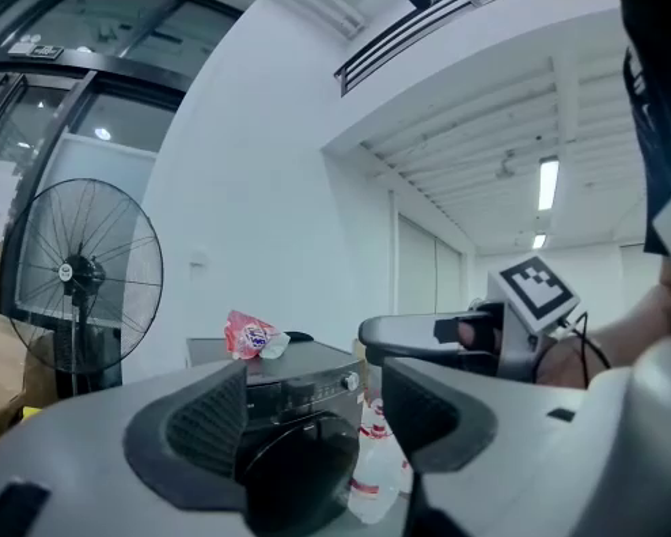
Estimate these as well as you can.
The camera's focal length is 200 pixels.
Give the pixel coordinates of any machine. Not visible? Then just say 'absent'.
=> 294,432
